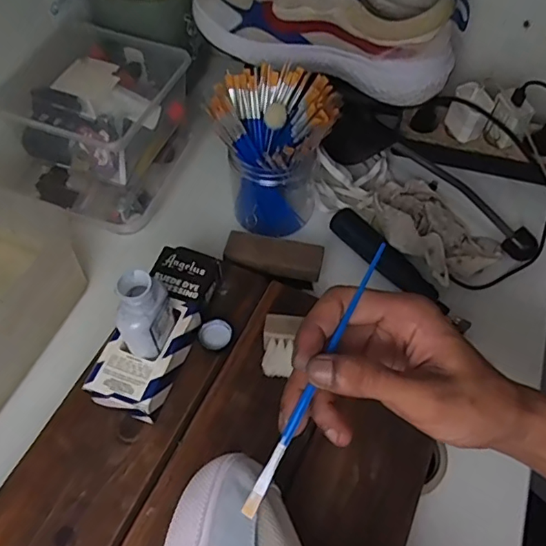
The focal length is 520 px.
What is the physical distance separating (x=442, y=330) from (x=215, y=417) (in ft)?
0.684

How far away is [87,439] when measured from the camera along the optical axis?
1.338 feet

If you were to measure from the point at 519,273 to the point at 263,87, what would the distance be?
326mm

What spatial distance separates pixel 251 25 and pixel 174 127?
0.472 ft

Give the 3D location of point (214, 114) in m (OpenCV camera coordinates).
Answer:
(-0.054, -0.148, 0.490)

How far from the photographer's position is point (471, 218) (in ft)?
1.959

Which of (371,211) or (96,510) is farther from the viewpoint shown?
(371,211)

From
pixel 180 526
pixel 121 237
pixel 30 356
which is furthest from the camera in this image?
pixel 121 237

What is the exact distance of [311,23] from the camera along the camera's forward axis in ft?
1.800

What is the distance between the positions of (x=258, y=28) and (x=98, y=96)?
0.188 metres

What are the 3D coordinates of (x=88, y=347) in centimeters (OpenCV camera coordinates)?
(-17.3, 7.0, 49.3)

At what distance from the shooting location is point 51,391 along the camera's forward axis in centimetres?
47.6

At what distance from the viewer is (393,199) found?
0.584 metres

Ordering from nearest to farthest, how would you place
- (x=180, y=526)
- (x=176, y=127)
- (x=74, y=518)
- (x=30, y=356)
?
(x=180, y=526), (x=74, y=518), (x=30, y=356), (x=176, y=127)

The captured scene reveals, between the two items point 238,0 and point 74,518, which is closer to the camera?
point 74,518

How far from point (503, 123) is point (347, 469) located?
1.309ft

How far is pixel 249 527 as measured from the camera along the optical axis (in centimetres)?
28.2

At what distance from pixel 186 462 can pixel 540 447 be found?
24.5 centimetres

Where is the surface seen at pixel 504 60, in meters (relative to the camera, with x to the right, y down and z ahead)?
(0.287, -0.264, 0.650)

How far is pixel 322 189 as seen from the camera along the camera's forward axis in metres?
0.603

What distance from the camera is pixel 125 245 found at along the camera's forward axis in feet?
1.827

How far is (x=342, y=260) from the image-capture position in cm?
56.2
